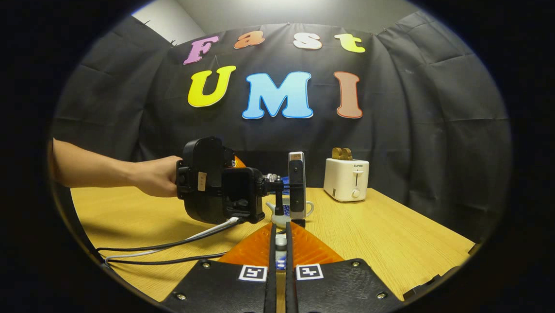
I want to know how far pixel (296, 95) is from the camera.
28.7 inches

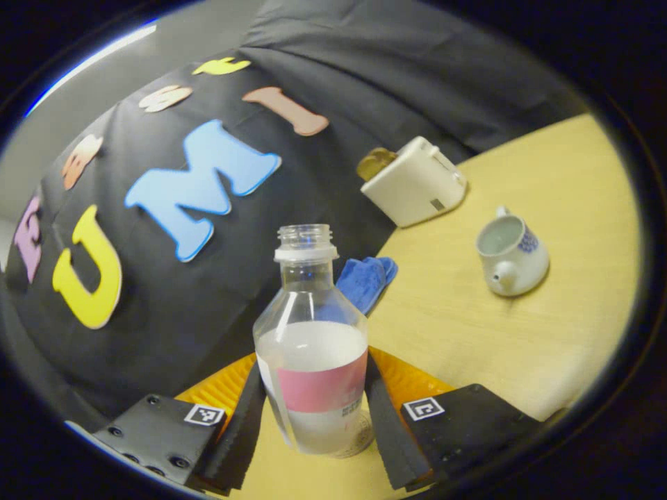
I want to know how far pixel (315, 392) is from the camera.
3.4 inches

